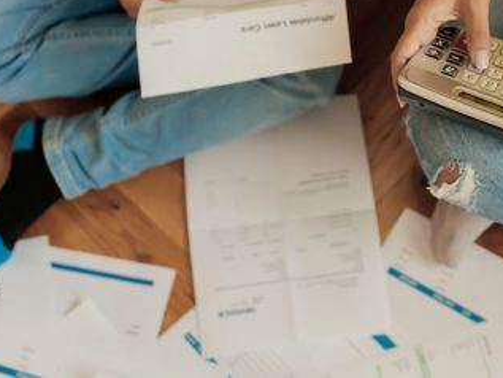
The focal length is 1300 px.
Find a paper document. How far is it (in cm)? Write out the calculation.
Pixel: (287, 235)
Edges: (265, 347), (307, 115)
Apparent size = sqrt((307 - 265)**2 + (347 - 115)**2) = 236 px
True size ~ 24.1 cm
Distance = focal length * true size / apparent size = 1300 * 24.1 / 236 = 132.8 cm
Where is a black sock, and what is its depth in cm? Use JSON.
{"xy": [18, 197], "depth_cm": 131.5}
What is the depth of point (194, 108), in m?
1.296
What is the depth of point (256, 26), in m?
1.188
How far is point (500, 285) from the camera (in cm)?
130.2
